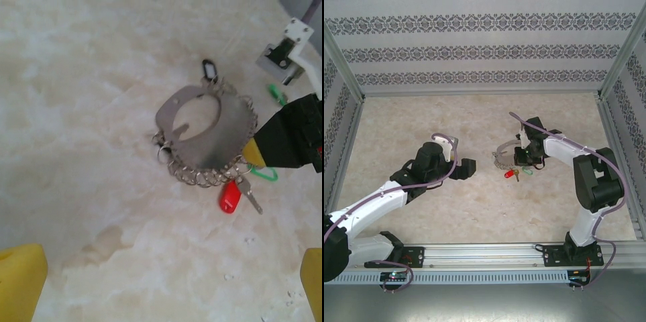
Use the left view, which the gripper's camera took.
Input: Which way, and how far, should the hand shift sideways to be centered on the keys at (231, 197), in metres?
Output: right 0.068 metres
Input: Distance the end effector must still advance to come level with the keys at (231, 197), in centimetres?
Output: about 19.4 centimetres
